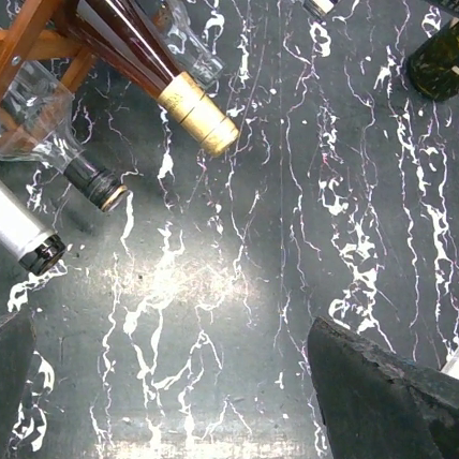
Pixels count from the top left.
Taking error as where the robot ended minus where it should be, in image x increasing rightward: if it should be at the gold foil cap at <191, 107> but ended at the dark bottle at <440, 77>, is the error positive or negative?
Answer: positive
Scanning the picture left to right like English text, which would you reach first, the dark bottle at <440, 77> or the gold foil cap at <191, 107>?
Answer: the gold foil cap
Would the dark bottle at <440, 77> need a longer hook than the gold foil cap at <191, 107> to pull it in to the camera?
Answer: yes
